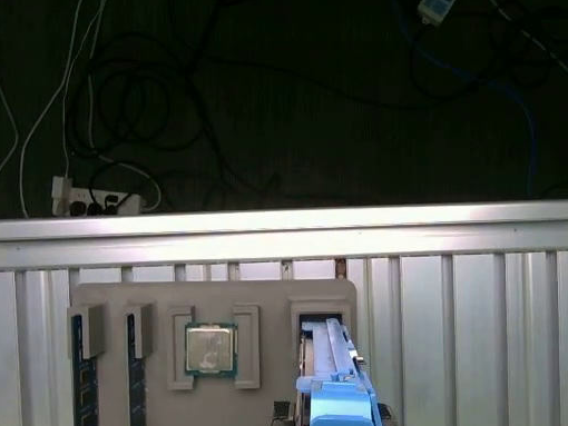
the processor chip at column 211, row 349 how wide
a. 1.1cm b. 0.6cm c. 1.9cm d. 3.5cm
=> d
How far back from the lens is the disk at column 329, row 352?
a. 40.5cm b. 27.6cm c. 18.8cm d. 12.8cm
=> c
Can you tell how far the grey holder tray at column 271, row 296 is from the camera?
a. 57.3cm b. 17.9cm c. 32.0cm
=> c
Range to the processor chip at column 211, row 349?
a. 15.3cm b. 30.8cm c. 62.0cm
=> b
